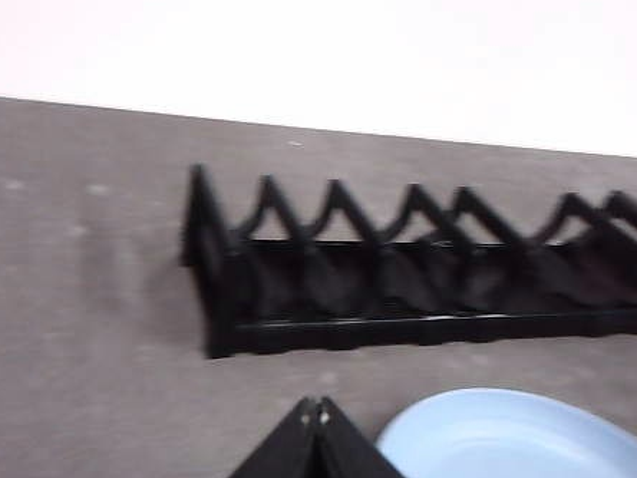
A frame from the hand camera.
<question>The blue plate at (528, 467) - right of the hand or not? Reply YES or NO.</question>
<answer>YES</answer>
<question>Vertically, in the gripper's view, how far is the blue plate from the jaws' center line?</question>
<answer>down by 16.1cm</answer>
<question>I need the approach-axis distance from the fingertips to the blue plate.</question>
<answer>20.7cm</answer>
